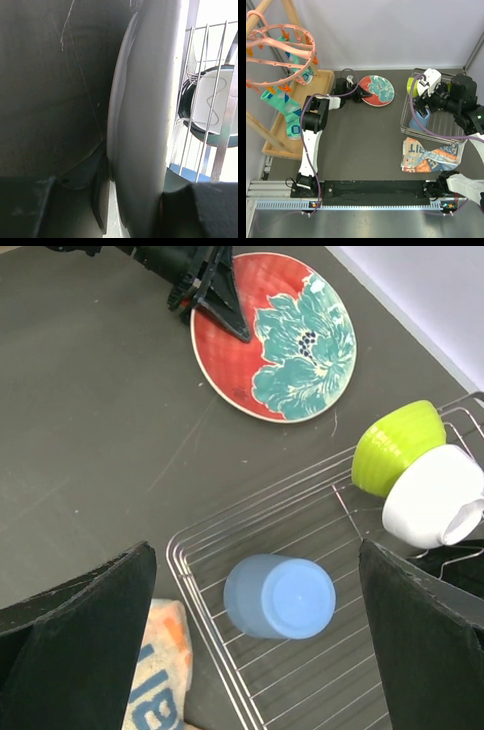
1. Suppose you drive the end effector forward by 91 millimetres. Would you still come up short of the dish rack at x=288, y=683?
no
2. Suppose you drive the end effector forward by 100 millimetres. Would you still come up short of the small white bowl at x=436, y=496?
yes
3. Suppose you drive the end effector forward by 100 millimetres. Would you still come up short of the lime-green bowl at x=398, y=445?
yes
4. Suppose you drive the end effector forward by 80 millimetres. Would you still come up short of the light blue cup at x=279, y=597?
no
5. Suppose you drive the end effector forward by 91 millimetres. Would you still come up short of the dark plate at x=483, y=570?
yes
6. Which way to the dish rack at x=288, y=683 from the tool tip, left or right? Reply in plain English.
I'd say right.
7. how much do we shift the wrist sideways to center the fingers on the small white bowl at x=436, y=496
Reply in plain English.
Looks like 158 millimetres to the right.
